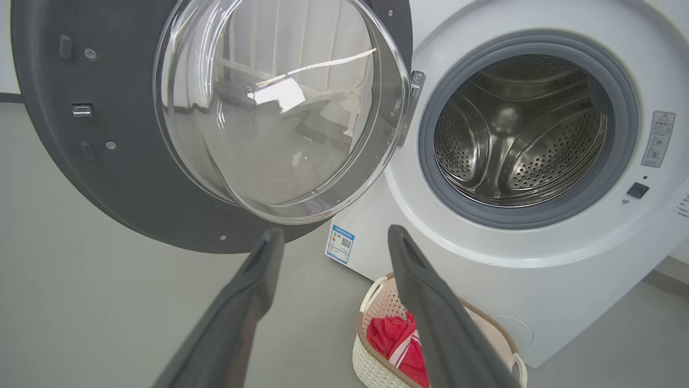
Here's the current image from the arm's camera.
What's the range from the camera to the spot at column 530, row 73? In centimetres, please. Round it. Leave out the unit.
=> 41
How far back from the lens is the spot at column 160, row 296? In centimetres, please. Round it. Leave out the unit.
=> 58
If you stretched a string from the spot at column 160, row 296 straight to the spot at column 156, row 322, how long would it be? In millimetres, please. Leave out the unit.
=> 69
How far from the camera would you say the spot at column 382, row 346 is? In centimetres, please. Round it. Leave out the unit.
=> 55
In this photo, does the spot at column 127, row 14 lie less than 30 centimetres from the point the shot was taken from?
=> Yes
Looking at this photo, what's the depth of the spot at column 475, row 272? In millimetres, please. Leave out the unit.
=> 569
